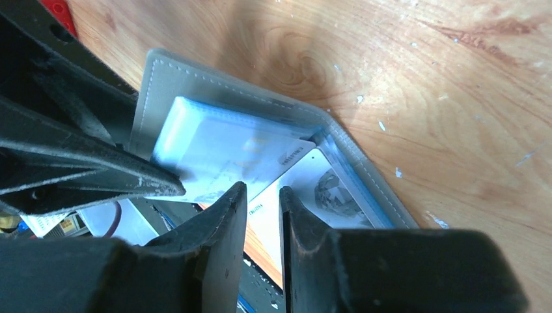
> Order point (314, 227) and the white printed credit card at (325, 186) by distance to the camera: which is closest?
Point (314, 227) is nearer the lens.
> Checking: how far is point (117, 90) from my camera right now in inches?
Approximately 5.2 in.
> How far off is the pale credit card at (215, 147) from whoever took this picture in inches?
Roughly 4.8 in from the viewpoint.
